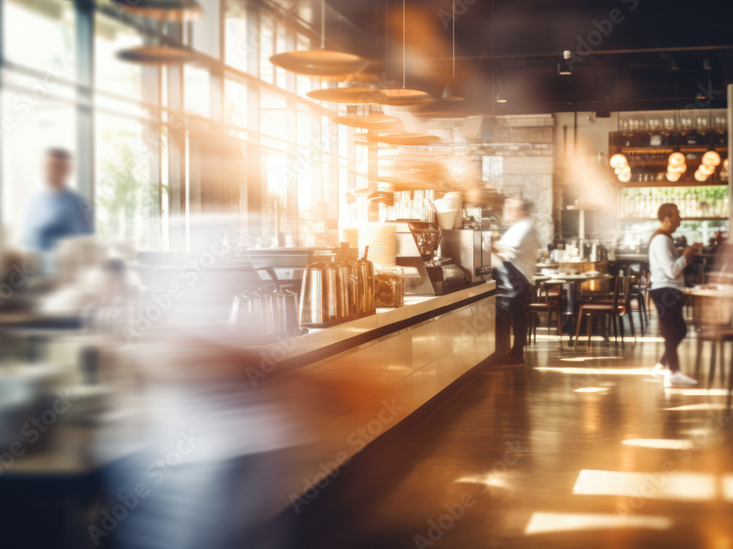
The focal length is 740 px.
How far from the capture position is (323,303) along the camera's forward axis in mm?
3670

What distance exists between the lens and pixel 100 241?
2.83 metres

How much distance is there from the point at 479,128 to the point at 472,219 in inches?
256

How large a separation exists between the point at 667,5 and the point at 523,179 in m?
6.99

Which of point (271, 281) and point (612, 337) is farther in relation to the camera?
point (612, 337)

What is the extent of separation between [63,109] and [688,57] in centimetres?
857

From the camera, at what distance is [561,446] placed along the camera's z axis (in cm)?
446

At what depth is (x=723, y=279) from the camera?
639 cm

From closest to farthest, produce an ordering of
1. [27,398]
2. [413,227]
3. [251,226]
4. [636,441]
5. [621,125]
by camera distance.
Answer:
[27,398]
[636,441]
[413,227]
[251,226]
[621,125]

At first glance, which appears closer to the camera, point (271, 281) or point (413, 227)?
point (271, 281)

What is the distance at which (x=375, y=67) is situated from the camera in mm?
8307

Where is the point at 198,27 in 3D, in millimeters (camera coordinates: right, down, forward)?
(-1653, -2435, 7397)

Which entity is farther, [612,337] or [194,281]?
[612,337]

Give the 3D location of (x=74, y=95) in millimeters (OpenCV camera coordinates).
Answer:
(-1927, -1182, 4976)

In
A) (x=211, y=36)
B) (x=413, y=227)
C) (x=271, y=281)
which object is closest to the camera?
(x=271, y=281)

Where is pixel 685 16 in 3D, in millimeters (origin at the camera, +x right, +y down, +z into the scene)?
(3242, -2629, 7441)

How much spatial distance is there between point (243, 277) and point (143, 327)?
656 millimetres

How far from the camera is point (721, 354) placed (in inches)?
256

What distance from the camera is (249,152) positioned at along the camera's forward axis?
8374 mm

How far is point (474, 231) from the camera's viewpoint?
702 centimetres

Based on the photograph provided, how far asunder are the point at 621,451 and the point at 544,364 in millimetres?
3365

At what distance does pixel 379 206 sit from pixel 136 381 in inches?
163

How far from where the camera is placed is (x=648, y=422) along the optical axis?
5.15 meters
